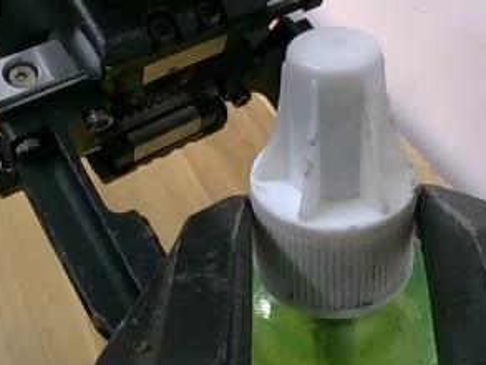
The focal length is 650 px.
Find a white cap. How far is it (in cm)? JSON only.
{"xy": [334, 186], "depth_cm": 9.0}
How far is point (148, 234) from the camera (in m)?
0.125
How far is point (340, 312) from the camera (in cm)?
9.6
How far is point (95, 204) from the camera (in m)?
0.124
